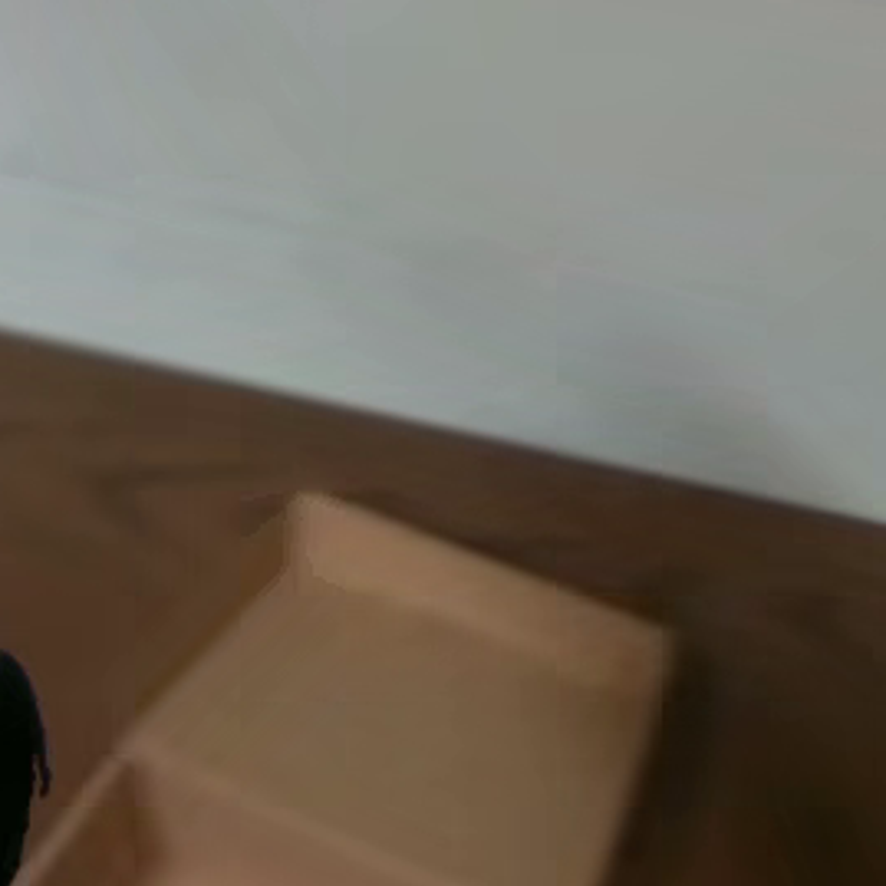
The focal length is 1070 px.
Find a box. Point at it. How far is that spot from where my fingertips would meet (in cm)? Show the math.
Where the fingertips would meet: pixel (545, 732), depth: about 9.5 cm
Box: pixel (370, 775), depth: about 44.0 cm
Forward = object depth - fingertip depth = 44.0 - 9.5 = 34.5 cm
Right of the fingertips: about -7.3 cm
Down from the fingertips: about 14.5 cm
Total distance = sqrt(forward^2 + right^2 + down^2) = sqrt(34.5^2 + (-7.3)^2 + 14.5^2) = 38.1 cm
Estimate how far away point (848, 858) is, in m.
0.53
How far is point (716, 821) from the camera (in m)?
0.54
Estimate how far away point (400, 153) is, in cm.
58.0
